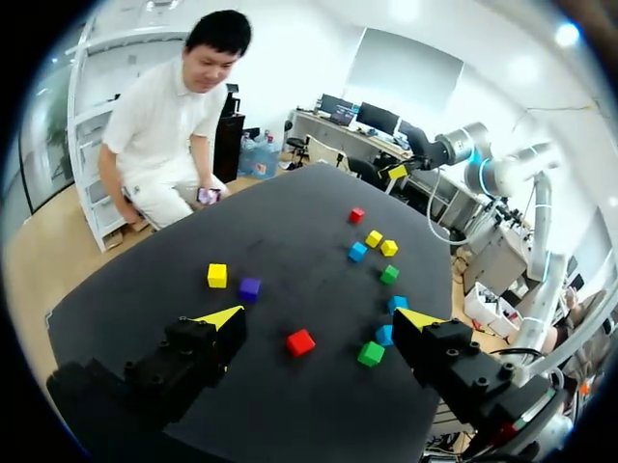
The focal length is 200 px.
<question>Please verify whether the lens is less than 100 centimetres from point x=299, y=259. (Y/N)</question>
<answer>Y.</answer>
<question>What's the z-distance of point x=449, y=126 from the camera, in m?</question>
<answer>2.21 metres.</answer>
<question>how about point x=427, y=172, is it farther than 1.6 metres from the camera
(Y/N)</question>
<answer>Y.</answer>
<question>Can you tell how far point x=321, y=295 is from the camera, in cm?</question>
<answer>38 centimetres.</answer>
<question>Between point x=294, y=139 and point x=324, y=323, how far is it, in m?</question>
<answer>2.61 metres.</answer>
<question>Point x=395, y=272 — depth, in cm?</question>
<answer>44 centimetres.</answer>
